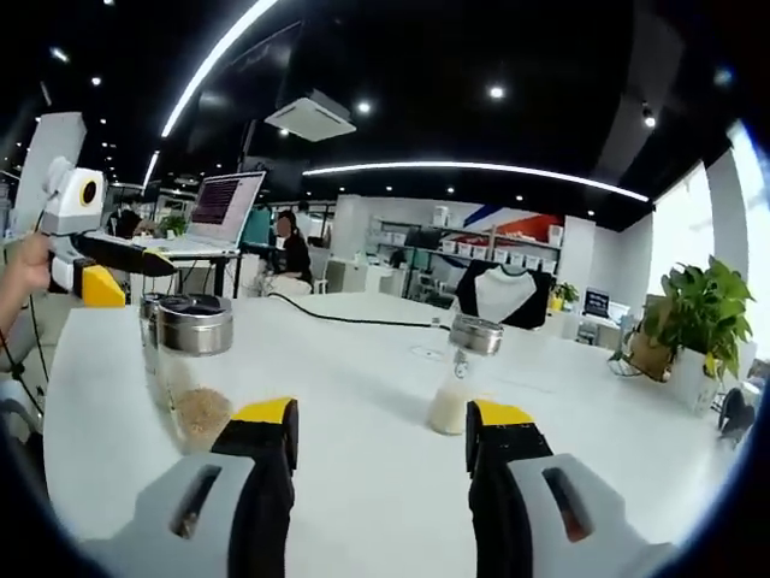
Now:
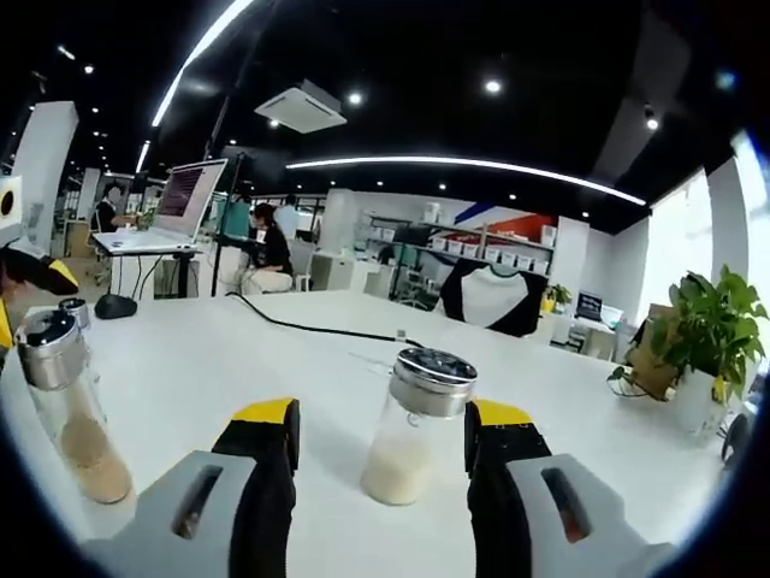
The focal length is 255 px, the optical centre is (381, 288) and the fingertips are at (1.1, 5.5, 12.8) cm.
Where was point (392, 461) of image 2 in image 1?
[454, 394]
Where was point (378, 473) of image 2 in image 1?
[441, 408]
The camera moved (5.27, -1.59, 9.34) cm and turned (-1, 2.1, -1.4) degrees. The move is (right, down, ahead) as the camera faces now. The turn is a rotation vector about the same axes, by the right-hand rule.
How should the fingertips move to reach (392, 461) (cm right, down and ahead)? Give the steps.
Match in image 1: (454, 394)
Lens distortion: too large to triangulate
Depth by eye ≈ 14.6 cm
Right of the camera ≈ 0.8 cm
Down from the camera ≈ 11.9 cm
From the fingertips = (right, down, depth) - fingertips = (0.8, 11.9, 14.6) - (1.1, 5.5, 12.8) = (-0.3, 6.4, 1.8) cm
Between the fingers? no
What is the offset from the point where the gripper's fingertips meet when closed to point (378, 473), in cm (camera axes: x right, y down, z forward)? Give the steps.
Match in image 1: (441, 408)
Lens distortion: too large to triangulate
Depth by eye ≈ 15.2 cm
Right of the camera ≈ -0.2 cm
Down from the camera ≈ 13.7 cm
From the fingertips = (right, down, depth) - fingertips = (-0.2, 13.7, 15.2) - (1.1, 5.5, 12.8) = (-1.3, 8.2, 2.4) cm
Between the fingers? no
